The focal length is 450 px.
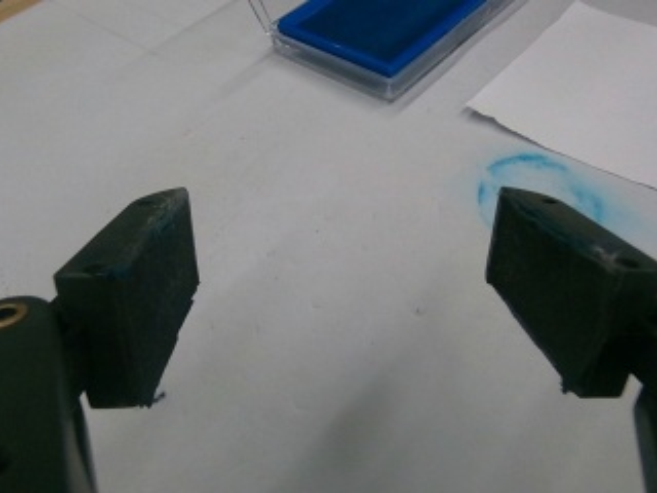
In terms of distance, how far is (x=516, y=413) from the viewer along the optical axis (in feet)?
0.43

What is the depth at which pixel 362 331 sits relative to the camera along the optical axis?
15.3 centimetres

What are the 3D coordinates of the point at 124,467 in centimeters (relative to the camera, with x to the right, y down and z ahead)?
(-6.4, 6.9, 13.7)

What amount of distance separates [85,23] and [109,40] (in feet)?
0.13

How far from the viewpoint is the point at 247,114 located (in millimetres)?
231

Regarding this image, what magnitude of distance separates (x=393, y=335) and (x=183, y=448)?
7.6 centimetres

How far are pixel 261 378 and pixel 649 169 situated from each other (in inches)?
6.72

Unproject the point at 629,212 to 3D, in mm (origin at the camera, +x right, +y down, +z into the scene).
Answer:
(113, -13, 168)

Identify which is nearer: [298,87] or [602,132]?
[602,132]

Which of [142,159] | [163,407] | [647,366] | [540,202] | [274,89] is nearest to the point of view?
[647,366]

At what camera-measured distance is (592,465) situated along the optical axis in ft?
0.40

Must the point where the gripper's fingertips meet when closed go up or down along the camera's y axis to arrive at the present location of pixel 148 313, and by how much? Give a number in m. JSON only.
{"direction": "down", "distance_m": 0.017}

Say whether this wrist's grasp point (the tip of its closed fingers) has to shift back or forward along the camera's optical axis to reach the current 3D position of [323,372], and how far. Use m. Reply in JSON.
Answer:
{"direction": "forward", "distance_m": 0.039}

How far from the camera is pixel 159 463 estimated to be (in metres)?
0.14

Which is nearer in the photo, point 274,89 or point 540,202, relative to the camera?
point 540,202

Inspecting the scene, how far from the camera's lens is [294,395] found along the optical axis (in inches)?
5.65

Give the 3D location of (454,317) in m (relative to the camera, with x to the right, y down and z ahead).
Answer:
(0.043, 0.024, 0.153)

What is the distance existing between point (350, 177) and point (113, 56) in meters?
0.19

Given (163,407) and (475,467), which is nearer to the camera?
(475,467)

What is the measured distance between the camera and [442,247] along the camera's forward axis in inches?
6.67

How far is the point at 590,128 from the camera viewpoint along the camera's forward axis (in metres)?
0.20

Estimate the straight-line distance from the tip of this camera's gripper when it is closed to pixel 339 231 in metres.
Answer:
0.07

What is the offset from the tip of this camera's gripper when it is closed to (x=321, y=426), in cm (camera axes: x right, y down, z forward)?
(-0.5, 6.0, 2.9)

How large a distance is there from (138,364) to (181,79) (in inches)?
8.74

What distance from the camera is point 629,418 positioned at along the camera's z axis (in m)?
0.13

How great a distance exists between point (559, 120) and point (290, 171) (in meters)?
0.12

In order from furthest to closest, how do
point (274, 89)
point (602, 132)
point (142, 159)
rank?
1. point (274, 89)
2. point (142, 159)
3. point (602, 132)
